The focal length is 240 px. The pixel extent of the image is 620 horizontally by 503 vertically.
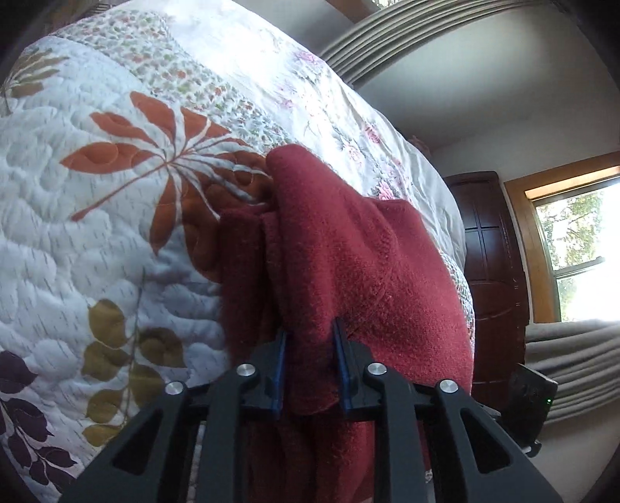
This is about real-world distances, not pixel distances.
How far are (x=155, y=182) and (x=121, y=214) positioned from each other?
2.6cm

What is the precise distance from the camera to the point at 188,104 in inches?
6.82

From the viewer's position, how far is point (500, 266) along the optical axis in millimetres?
1015

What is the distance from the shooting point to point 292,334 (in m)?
0.11

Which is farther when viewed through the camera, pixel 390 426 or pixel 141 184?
pixel 141 184

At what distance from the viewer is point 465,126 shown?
4.582 feet

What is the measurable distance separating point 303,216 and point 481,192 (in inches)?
65.91

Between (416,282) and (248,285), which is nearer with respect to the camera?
(248,285)

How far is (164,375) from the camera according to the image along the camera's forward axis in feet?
0.31

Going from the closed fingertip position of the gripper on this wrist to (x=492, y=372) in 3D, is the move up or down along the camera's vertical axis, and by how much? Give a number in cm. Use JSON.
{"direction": "down", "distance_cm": 51.5}

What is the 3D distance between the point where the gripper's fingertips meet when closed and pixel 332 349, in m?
0.03

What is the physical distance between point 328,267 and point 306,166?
7.0 centimetres

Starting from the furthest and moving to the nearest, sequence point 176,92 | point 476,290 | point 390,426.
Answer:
point 476,290 > point 176,92 > point 390,426

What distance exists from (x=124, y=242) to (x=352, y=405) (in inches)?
4.70

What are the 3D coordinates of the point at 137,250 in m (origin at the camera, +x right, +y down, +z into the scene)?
(-0.084, -0.006, 0.095)

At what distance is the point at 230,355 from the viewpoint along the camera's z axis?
0.418ft

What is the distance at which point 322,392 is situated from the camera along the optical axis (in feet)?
0.32

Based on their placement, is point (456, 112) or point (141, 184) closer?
point (141, 184)

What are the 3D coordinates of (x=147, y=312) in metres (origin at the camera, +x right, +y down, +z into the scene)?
(-0.080, 0.024, 0.096)

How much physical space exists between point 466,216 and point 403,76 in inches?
40.77

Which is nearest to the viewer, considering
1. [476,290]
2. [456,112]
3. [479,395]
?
[479,395]

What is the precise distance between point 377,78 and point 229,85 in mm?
1504

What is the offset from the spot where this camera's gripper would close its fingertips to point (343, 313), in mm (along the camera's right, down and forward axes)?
(18, -8, -6)

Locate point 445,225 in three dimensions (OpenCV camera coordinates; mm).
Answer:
(652, -182, 994)

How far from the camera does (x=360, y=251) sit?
14.4cm

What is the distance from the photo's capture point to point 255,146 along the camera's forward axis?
0.22 m

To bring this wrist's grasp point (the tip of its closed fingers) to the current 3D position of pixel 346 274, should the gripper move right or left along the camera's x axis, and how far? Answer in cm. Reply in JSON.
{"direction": "right", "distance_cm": 2.1}
